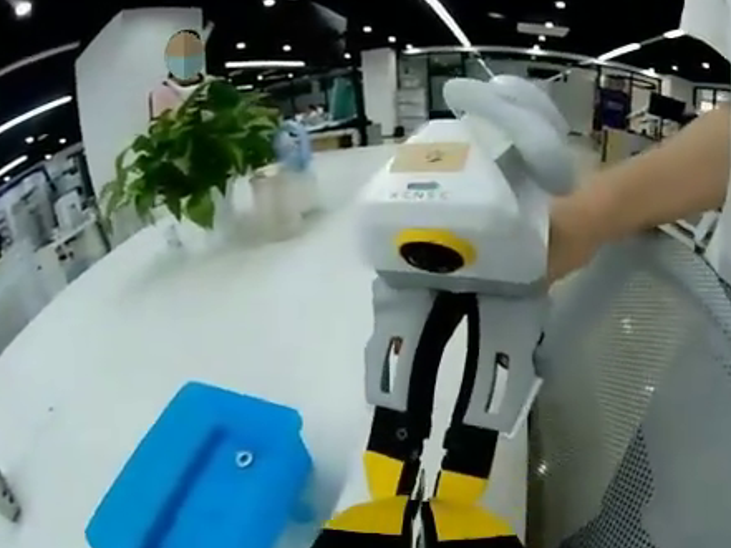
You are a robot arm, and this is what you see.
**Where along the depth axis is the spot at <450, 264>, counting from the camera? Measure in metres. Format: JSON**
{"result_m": 0.115}

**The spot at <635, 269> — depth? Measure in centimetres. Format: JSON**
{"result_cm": 21.2}

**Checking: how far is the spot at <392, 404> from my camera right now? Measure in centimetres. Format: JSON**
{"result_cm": 15.0}

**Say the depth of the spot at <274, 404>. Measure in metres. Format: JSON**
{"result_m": 0.225}

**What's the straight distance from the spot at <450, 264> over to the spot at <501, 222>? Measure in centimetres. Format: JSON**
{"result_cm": 2.5}

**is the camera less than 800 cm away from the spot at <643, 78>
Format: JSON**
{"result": true}

